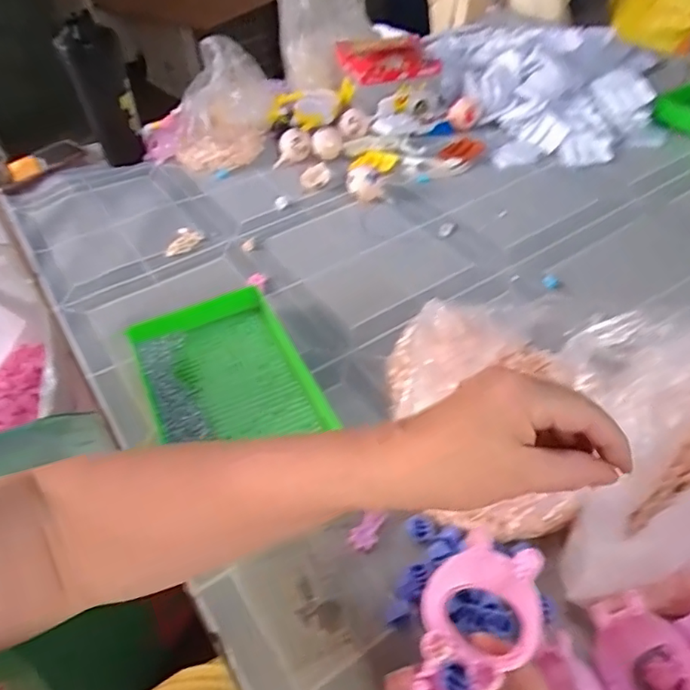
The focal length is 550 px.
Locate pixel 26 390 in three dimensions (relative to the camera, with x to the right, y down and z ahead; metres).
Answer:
(-0.629, 0.090, 1.078)

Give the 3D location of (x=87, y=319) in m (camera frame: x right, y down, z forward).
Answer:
(-0.314, -0.031, 0.667)

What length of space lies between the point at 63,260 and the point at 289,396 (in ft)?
1.362

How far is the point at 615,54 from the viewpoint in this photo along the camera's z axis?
1016 millimetres

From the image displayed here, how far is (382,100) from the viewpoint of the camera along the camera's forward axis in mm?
923

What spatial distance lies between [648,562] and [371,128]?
0.762m

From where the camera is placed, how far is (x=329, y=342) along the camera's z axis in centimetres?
60.7

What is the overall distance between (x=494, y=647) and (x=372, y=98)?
2.757 ft

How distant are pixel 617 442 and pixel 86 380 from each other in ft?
1.650

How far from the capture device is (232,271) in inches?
28.13

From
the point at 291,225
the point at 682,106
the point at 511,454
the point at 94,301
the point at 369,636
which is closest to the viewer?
the point at 511,454

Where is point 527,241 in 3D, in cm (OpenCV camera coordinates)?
(23.3, -13.2, 71.6)

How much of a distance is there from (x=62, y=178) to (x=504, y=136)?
28.29 inches

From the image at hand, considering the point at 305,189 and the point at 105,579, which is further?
the point at 305,189

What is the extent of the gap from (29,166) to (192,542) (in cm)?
88.0

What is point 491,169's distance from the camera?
841mm

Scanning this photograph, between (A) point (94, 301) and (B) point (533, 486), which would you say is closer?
(B) point (533, 486)

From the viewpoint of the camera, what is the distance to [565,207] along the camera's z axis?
76.0 cm

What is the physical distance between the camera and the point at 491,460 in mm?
287

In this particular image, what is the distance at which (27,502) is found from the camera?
29.9 centimetres

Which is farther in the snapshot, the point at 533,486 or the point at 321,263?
the point at 321,263

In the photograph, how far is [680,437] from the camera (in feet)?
1.456

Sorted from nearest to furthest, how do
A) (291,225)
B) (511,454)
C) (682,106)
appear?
(511,454) → (291,225) → (682,106)
